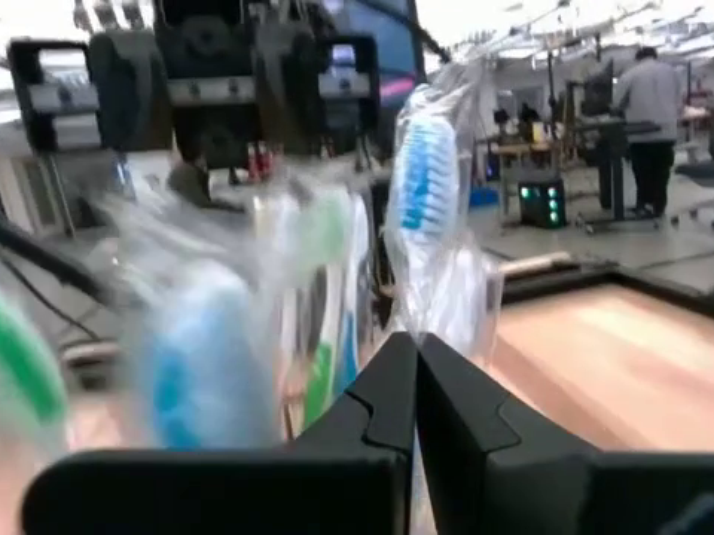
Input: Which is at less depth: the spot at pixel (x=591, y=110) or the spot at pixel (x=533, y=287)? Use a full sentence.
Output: The nearer to the camera, of the spot at pixel (x=591, y=110) and the spot at pixel (x=533, y=287), is the spot at pixel (x=533, y=287).
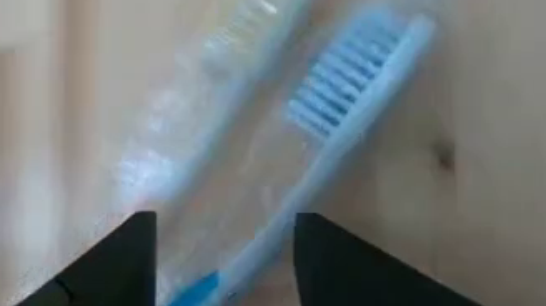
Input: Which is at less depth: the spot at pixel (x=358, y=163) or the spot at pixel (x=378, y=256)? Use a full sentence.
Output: The nearer to the camera, of the spot at pixel (x=358, y=163) and the spot at pixel (x=378, y=256), is the spot at pixel (x=378, y=256).
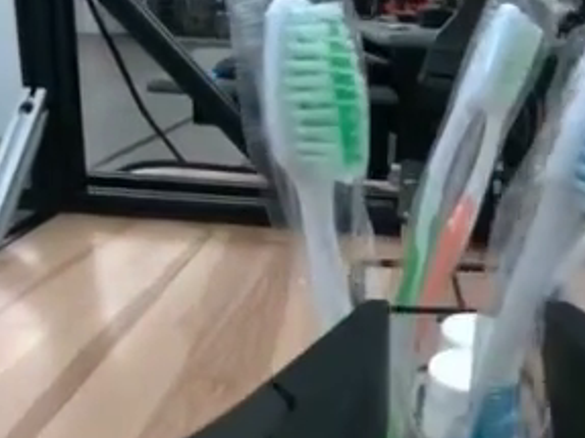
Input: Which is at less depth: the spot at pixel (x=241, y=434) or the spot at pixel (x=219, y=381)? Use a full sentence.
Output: The nearer to the camera, of the spot at pixel (x=241, y=434) and the spot at pixel (x=219, y=381), is the spot at pixel (x=241, y=434).
